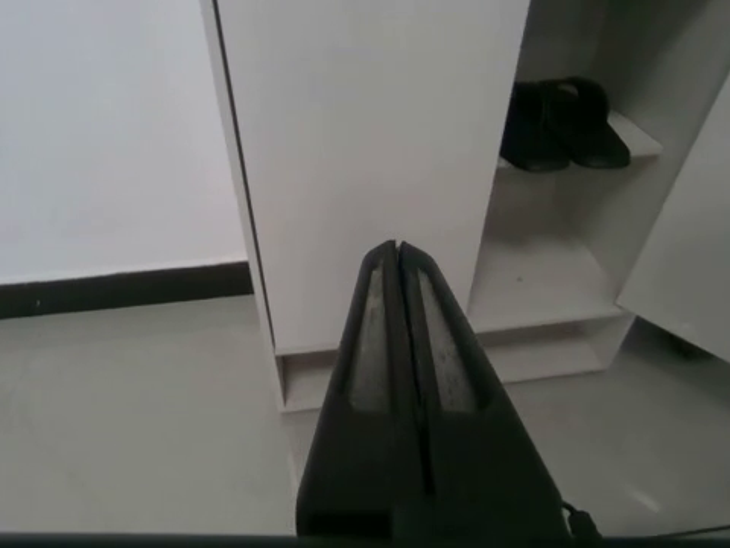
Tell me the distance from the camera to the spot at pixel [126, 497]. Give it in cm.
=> 66.9cm.
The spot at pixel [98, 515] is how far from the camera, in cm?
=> 65.3cm.
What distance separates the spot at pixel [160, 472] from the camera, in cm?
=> 68.8cm.
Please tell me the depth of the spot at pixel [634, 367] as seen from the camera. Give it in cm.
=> 82.1cm.
